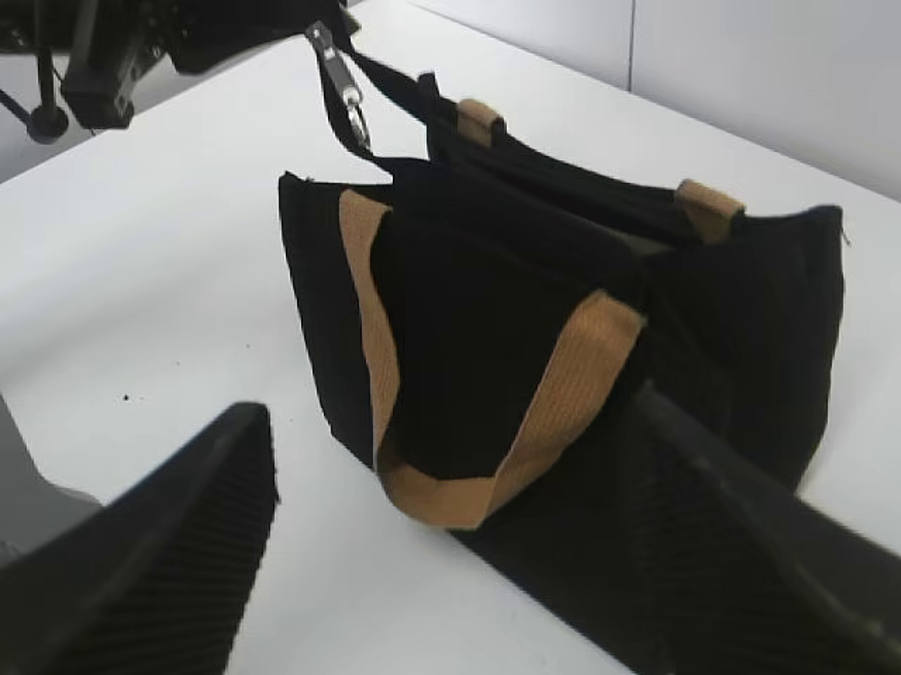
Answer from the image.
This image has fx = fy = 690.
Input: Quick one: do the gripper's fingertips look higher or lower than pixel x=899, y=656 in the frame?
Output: higher
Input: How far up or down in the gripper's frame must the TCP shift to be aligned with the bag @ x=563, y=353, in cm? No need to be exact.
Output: 5 cm down
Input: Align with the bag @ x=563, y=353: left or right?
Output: right
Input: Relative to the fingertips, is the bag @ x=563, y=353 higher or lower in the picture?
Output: higher
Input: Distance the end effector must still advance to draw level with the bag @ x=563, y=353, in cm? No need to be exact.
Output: roughly 13 cm
